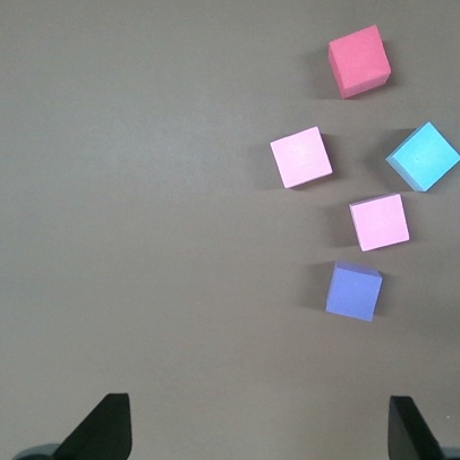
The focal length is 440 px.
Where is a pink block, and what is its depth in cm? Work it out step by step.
Location: (357, 57)
Endpoints: (350, 34), (368, 88)
Size in the image = √((368 − 350)² + (88 − 34)²) = 57 px
Real size ≈ 6.6 cm
Depth = focal length × real size ÷ size in the image = 440 × 6.6 ÷ 57 = 50.9 cm
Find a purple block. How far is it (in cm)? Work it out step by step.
Location: (299, 153)
Endpoints: (278, 165), (324, 149)
Size in the image = √((324 − 278)² + (165 − 149)²) = 49 px
Real size ≈ 6.1 cm
Depth = focal length × real size ÷ size in the image = 440 × 6.1 ÷ 49 = 54.8 cm
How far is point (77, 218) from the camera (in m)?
0.649
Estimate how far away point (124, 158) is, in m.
0.630
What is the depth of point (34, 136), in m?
0.636
